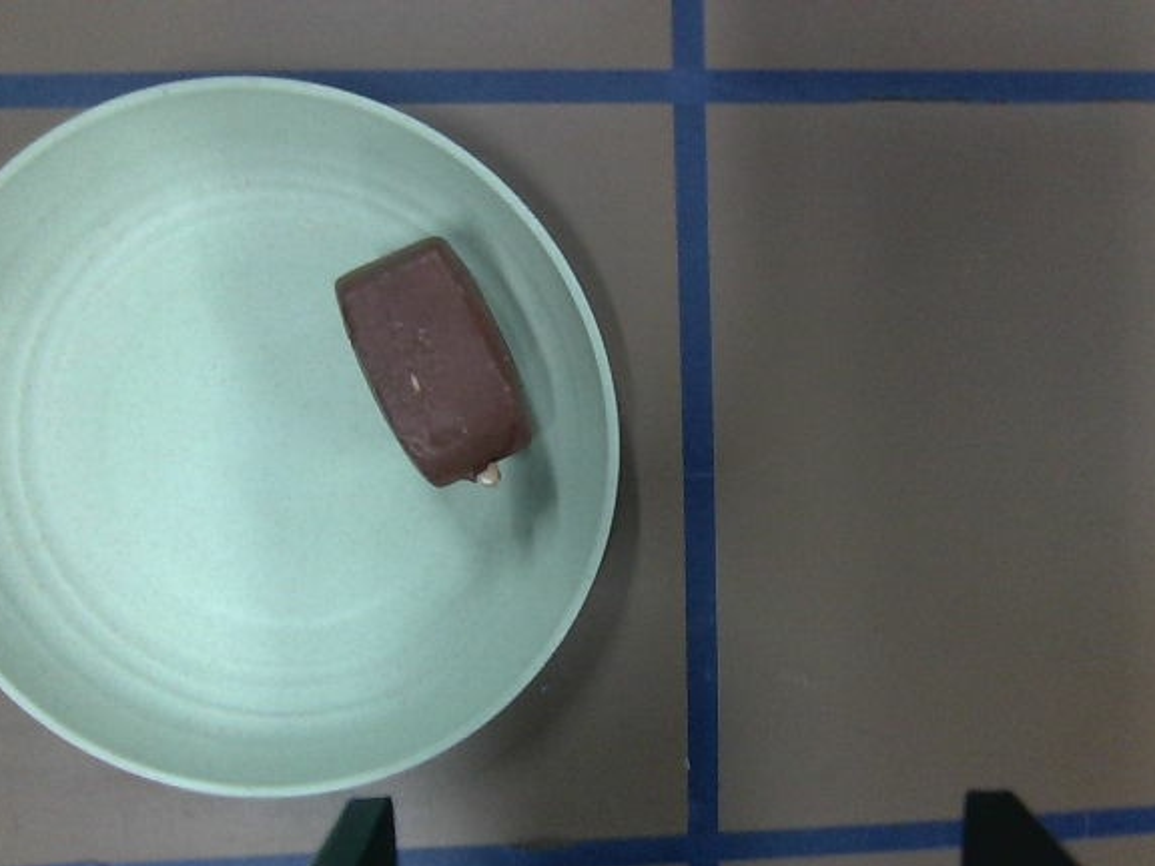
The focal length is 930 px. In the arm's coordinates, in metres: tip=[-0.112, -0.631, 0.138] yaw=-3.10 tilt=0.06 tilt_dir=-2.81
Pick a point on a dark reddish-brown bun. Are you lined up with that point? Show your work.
Dark reddish-brown bun: pixel (436, 363)
Where the gripper would land: (616, 628)
Gap right in the picture ≈ -0.050 m
Gap up in the picture ≈ 0.082 m
Picture right, in the arm's axes = (cos(yaw), sin(yaw)) = (cos(-3.10), sin(-3.10)) = (-0.999, -0.042)
Picture up, in the arm's axes = (-sin(yaw), cos(yaw)) = (0.042, -0.999)
Move = gap right × picture right + gap up × picture up = -0.050 × (-0.999, -0.042) + 0.082 × (0.042, -0.999) = (0.053, -0.080) m
Target = tip + move = (-0.112, -0.631) + (0.053, -0.080) = (-0.059, -0.711) m
Length of the move = √(0.053² + (-0.080)²) = 0.096 m
Lined up (within 0.02 m)? 0.096 ≥ 0.02, so no
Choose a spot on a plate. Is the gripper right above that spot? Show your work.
Plate: pixel (155, 582)
Where the gripper would land: (616, 628)
Gap right in the picture ≈ -0.140 m
Gap up in the picture ≈ 0.019 m
Picture right, in the arm's axes = (cos(yaw), sin(yaw)) = (cos(-3.10), sin(-3.10)) = (-0.999, -0.042)
Picture up, in the arm's axes = (-sin(yaw), cos(yaw)) = (0.042, -0.999)
Move = gap right × picture right + gap up × picture up = -0.140 × (-0.999, -0.042) + 0.019 × (0.042, -0.999) = (0.141, -0.013) m
Target = tip + move = (-0.112, -0.631) + (0.141, -0.013) = (0.029, -0.644) m
Length of the move = √(0.141² + (-0.013)²) = 0.142 m
Lined up (within 0.02 m)? 0.142 ≥ 0.02, so no
